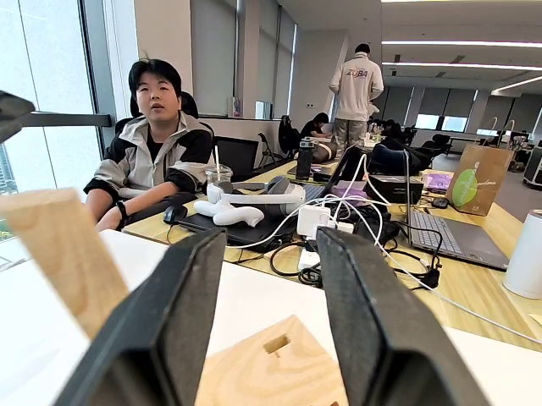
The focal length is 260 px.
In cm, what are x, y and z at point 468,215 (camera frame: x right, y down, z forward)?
(64.4, -1.4, 83.5)

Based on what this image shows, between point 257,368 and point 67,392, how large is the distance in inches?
10.65

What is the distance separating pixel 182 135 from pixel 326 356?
970 millimetres

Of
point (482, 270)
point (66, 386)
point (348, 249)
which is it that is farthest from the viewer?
point (482, 270)

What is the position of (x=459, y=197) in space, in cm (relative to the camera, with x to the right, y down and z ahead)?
(63.6, -7.4, 86.5)

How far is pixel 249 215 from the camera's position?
0.611 m

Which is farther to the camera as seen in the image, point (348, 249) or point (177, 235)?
point (177, 235)

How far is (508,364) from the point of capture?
33.0 centimetres

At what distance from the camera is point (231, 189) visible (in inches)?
27.72

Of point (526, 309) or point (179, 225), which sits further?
point (179, 225)

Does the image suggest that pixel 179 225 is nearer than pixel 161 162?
Yes

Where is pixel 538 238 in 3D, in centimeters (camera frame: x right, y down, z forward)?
(47.9, 3.3, 45.4)

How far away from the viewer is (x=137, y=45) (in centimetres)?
133.8

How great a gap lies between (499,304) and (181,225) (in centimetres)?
68.0

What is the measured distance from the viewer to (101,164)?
0.991 metres

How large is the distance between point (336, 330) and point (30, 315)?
47.8cm

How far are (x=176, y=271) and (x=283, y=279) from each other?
16.51 inches

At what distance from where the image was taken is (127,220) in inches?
33.99

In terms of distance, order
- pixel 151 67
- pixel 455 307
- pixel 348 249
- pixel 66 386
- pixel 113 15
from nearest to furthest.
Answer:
pixel 66 386 < pixel 348 249 < pixel 455 307 < pixel 151 67 < pixel 113 15

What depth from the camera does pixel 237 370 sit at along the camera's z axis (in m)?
0.278

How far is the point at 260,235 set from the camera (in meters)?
0.591

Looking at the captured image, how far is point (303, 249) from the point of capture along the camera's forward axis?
551 millimetres

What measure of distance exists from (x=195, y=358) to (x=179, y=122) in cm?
109.6
